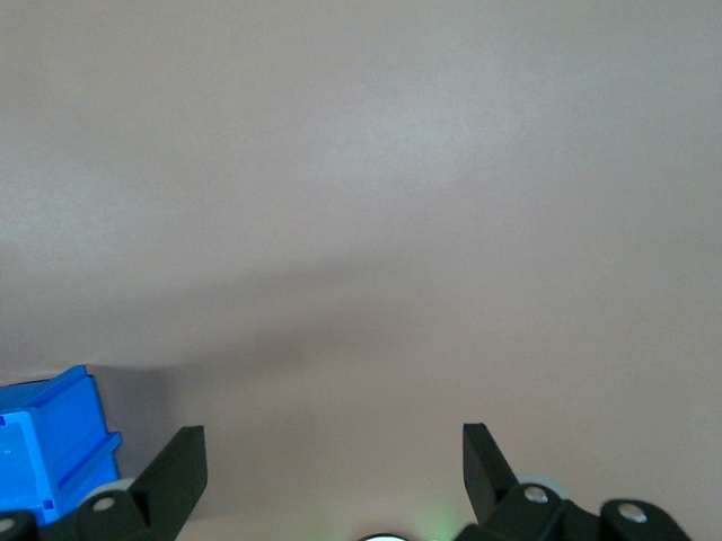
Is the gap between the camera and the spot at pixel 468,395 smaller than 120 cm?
Yes
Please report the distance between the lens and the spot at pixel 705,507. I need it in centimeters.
68.4 cm
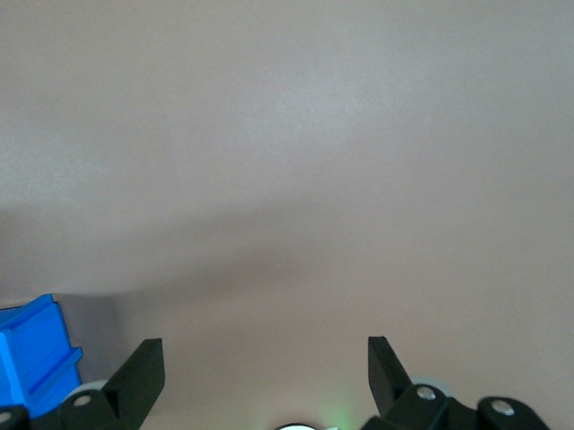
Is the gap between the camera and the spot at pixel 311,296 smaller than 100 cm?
Yes
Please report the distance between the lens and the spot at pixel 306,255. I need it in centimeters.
63.8 cm
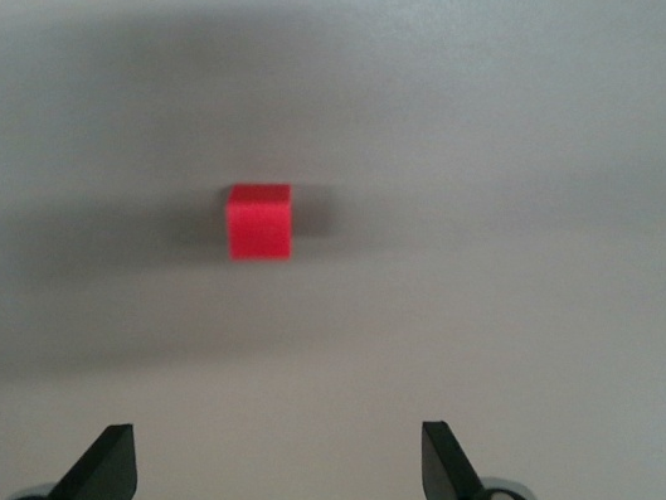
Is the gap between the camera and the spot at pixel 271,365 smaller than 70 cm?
Yes
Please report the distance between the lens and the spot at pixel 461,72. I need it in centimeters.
27.5 cm
